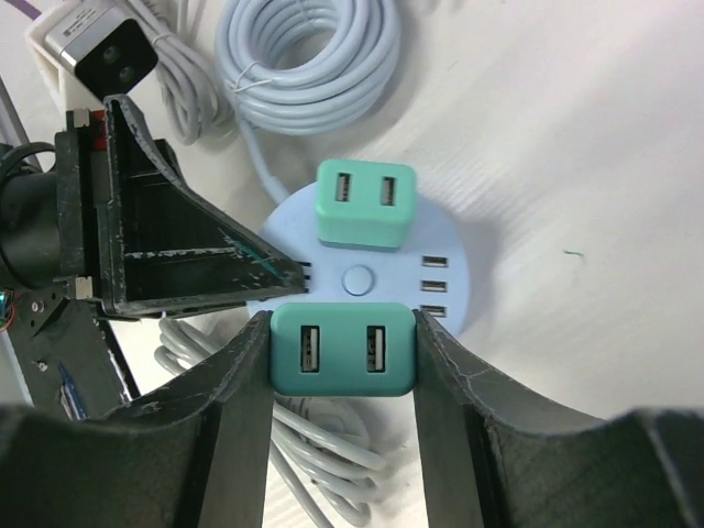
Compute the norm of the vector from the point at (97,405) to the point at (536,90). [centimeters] 39.5 cm.
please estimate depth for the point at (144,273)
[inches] 8.3 in.
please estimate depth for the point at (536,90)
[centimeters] 24.2 cm.
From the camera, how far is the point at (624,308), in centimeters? 21.8 cm.
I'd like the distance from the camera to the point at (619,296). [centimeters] 21.9 cm.
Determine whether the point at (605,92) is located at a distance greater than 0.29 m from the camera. No.
